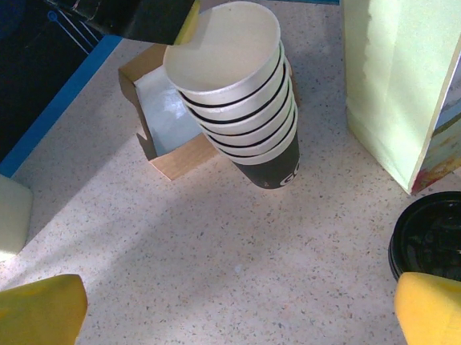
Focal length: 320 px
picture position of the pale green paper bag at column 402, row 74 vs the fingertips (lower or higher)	higher
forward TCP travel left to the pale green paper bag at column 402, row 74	16 cm
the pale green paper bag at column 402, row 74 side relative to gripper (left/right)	right
